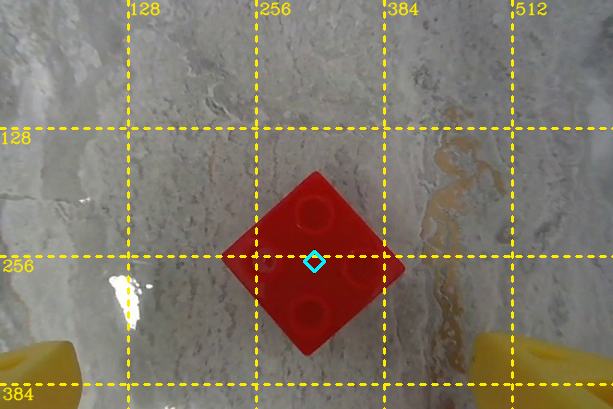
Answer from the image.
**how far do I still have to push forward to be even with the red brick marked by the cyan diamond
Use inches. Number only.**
0.7

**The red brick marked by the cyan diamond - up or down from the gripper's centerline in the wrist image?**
up

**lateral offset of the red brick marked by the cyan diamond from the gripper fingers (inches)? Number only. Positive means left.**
-0.4

